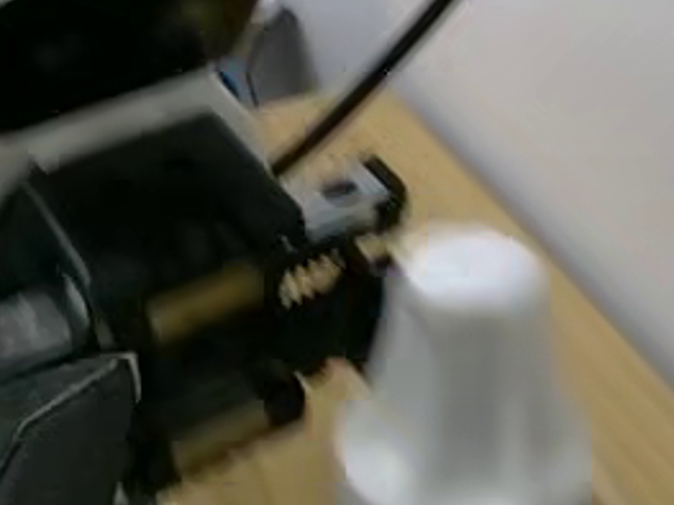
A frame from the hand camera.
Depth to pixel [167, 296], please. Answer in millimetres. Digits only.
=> 153
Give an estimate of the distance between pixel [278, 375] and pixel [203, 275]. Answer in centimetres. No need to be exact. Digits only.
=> 3
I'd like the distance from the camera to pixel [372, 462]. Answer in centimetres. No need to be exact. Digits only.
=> 11
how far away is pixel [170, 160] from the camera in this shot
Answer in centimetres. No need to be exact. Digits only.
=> 17
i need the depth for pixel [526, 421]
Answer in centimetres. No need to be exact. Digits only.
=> 10
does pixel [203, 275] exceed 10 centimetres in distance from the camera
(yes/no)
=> yes
